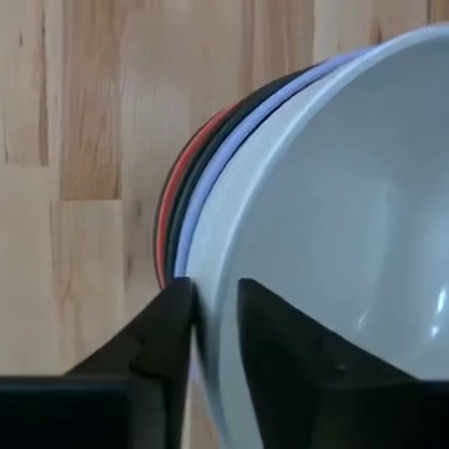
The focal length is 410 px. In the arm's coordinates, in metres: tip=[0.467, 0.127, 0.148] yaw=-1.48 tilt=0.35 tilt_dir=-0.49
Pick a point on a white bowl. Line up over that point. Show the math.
White bowl: pixel (405, 225)
Spot straight below the gripper: (220, 298)
Gap right in the picture ~ 0.092 m
Gap up in the picture ~ 0.017 m
Picture right, in the arm's axes = (cos(yaw), sin(yaw)) = (cos(-1.48), sin(-1.48)) = (0.091, -0.996)
Picture up, in the arm's axes = (-sin(yaw), cos(yaw)) = (0.996, 0.091)
Move = gap right * picture right + gap up * picture up = 0.092 * (0.091, -0.996) + 0.017 * (0.996, 0.091) = (0.025, -0.090) m
New position = tip + move = (0.467, 0.127) + (0.025, -0.090) = (0.492, 0.037) m
Length of the move = sqrt(0.025**2 + (-0.090)**2) = 0.093 m
Already lined up (within 0.02 m)? 0.093 >= 0.02, so no
